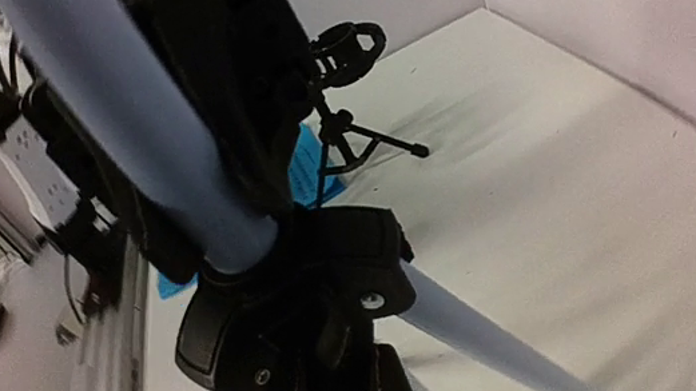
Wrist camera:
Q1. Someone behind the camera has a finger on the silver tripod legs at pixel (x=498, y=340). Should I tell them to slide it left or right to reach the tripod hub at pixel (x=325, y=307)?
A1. Left.

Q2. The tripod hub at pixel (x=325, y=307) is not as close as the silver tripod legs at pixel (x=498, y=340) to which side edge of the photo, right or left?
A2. Right.

